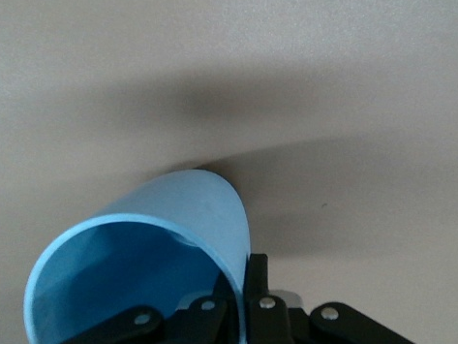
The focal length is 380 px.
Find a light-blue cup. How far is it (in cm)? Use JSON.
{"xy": [157, 248], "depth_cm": 21.6}
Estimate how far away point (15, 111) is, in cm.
22.5
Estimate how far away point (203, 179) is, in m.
0.196
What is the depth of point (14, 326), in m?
0.259
